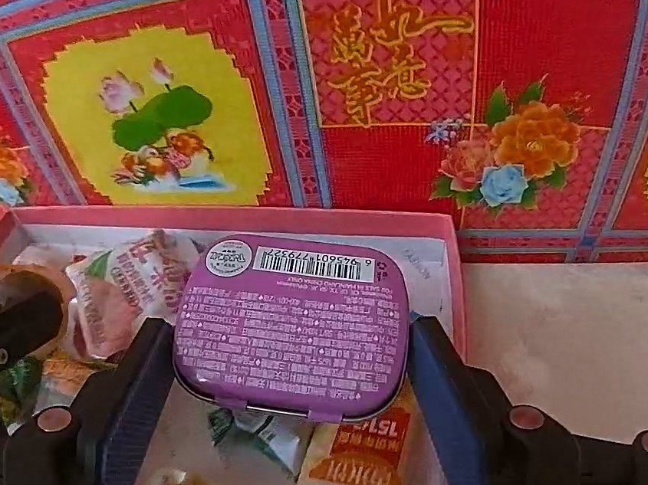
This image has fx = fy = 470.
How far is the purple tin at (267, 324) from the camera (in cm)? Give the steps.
Physical size ≈ 5.6 cm
Endpoints: (178, 314), (406, 341)
Size in the image = √((406 − 178)² + (341 − 314)²) = 230 px
Distance = focal length × physical size / size in the image = 470 × 5.6 / 230 = 11.4 cm
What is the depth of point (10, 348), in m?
0.123
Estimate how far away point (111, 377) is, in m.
0.088
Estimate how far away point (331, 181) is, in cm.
21.8
